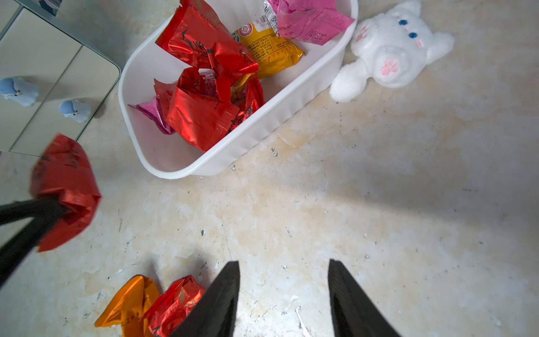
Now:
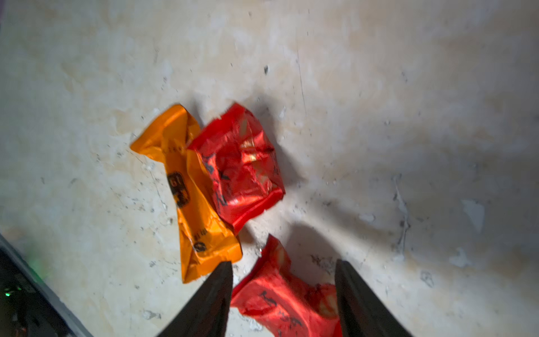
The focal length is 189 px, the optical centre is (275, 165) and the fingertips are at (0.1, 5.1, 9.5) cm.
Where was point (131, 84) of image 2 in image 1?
[100, 249]
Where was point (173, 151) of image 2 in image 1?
[132, 320]
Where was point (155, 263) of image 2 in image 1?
out of view
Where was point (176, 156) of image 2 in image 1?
[134, 323]
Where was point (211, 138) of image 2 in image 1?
[159, 312]
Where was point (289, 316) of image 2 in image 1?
out of view
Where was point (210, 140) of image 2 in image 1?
[158, 313]
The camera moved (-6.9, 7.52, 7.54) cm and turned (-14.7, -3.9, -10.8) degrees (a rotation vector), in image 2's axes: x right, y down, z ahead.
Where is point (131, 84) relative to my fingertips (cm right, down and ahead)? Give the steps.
Same point in image 1: (100, 249)
Lens distortion: small, but non-square pixels can throw off triangulation
Depth ≈ 20.8 cm
Right of the camera ≈ -15.9 cm
Down from the camera ≈ -8.3 cm
Offset = (right, down, depth) - fingertips = (-15.9, -8.3, 20.8) - (0.1, 5.1, 9.5) = (-16.0, -13.4, 11.3) cm
Would closing now pinch that exact spot? no
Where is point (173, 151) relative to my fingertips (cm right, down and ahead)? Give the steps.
Same point in image 1: (132, 320)
Lens distortion: small, but non-square pixels can throw off triangulation
Depth ≈ 15.5 cm
Right of the camera ≈ -8.4 cm
Down from the camera ≈ -1.0 cm
Offset = (right, down, depth) - fingertips = (-8.4, -1.0, 15.5) - (0.1, 5.1, 9.5) = (-8.5, -6.1, 6.0) cm
Would closing now pinch that exact spot? no
